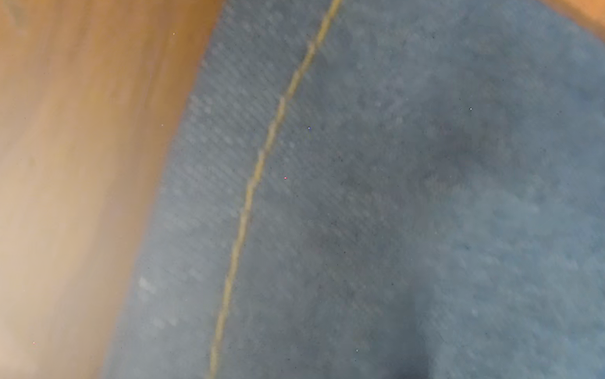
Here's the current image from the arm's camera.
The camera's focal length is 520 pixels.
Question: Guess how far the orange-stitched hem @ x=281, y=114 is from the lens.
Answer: 0.076 m

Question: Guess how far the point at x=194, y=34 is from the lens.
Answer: 0.075 m

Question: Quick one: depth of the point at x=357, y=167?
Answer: 0.082 m

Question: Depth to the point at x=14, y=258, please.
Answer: 0.081 m

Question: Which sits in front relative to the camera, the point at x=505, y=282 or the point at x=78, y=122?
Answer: The point at x=78, y=122

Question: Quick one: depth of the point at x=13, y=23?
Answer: 0.068 m

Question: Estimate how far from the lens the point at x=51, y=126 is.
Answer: 0.075 m

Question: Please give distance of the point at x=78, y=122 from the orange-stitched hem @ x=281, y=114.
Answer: 0.030 m

